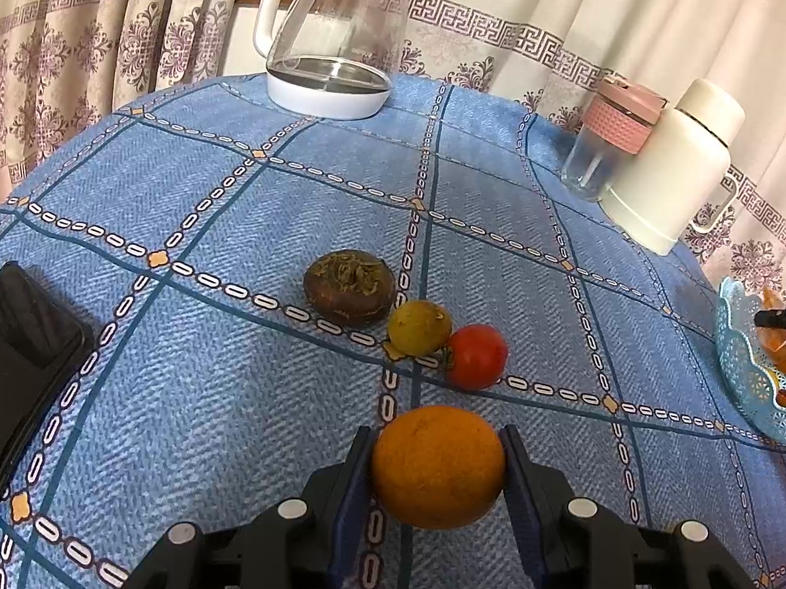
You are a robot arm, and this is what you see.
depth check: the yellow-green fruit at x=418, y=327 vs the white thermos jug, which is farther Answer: The white thermos jug, I'd say.
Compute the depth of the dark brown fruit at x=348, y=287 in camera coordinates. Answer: That's 6 inches.
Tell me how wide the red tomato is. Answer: Best guess: 1 inch.
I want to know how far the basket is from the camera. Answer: Around 9 inches.
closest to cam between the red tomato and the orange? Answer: Should be the orange.
